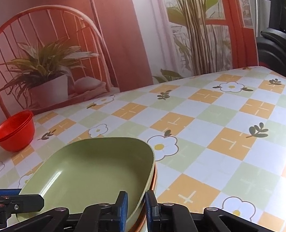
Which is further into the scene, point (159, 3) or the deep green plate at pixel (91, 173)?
Point (159, 3).
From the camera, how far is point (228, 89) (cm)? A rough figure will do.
40 cm.
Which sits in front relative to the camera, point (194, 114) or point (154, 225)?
Point (154, 225).
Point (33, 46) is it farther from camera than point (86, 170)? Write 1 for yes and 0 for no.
1
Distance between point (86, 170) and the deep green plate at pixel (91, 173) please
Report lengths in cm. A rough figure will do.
1 cm.
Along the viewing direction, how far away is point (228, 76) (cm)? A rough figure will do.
47 cm.
